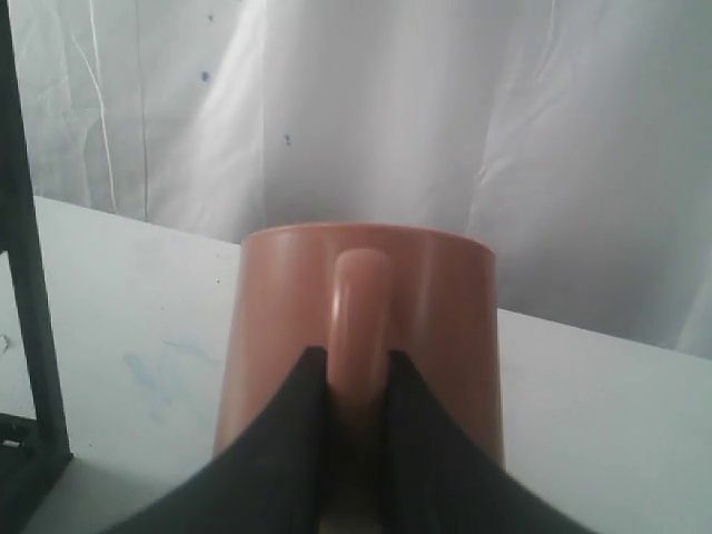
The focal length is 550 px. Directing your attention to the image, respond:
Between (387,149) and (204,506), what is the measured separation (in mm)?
550

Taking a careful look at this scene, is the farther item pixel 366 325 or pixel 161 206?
pixel 161 206

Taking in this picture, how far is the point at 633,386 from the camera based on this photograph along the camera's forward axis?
456 mm

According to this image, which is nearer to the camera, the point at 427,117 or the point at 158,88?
the point at 427,117

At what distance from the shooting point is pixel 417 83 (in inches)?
21.77

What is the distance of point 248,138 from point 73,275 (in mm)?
236

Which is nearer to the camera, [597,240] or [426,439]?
[426,439]

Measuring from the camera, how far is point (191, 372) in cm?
40.8

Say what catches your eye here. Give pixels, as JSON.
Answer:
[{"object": "round mug", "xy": [278, 323]}]

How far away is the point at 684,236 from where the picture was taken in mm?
561

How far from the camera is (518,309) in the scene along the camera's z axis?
0.64 metres

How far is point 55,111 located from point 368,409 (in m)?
0.73

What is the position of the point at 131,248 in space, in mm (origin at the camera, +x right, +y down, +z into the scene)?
(-224, 5, 555)

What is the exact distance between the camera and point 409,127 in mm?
576

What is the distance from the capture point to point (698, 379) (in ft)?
1.56

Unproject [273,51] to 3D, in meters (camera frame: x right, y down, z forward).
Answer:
(-0.085, -0.201, 0.577)

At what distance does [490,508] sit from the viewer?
6.5 cm

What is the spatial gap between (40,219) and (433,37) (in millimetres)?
445
